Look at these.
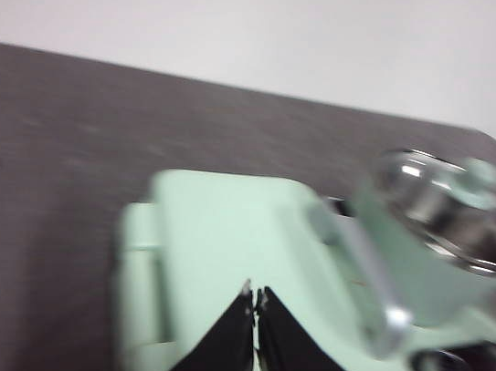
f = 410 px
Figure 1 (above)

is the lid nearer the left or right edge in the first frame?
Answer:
right
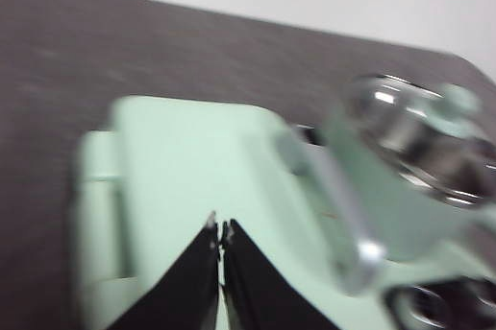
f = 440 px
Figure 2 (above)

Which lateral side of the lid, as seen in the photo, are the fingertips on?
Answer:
left
